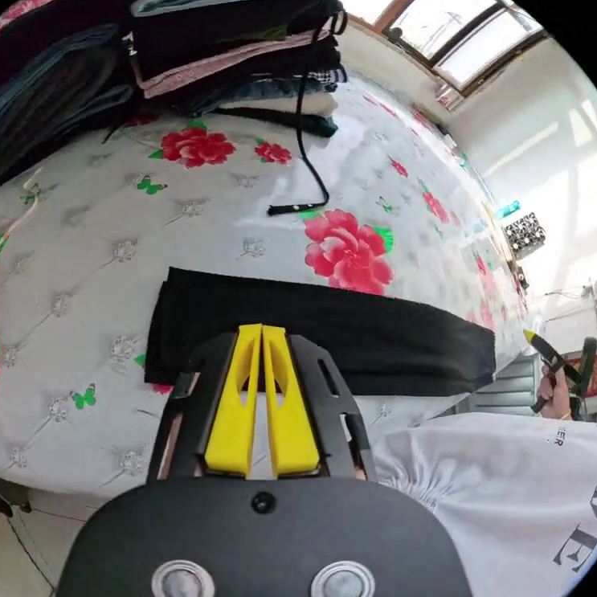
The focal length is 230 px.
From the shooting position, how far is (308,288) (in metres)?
0.35

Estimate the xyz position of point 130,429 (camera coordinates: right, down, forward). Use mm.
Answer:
(-193, 149, 185)

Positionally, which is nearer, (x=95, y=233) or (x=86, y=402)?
(x=86, y=402)

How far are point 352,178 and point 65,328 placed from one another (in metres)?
0.62

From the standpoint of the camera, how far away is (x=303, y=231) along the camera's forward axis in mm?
381

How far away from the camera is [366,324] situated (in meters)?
0.37

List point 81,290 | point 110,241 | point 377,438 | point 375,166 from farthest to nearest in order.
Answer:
point 375,166 > point 377,438 > point 110,241 > point 81,290

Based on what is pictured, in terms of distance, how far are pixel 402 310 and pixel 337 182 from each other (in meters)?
0.30

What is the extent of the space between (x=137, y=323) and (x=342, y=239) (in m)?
0.36

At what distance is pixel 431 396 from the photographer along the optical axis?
0.40 meters

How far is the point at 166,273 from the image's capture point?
267mm

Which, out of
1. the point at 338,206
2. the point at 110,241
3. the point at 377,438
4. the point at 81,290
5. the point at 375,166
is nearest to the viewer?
the point at 81,290

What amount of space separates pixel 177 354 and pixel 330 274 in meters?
0.26

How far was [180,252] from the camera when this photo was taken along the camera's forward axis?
284 millimetres

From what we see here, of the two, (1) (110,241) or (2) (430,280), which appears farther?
(2) (430,280)

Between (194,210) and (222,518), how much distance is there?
0.36 m

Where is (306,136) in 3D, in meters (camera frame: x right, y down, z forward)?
(0.033, -0.414, 0.502)

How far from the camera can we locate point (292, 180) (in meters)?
0.42

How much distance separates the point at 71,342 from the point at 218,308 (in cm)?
20.3

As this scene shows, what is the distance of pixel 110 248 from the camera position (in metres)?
0.24

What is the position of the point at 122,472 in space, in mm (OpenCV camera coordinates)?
(-203, 202, 159)

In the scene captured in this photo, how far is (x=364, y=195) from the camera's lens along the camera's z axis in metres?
0.50

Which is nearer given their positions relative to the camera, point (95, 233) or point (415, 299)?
point (95, 233)
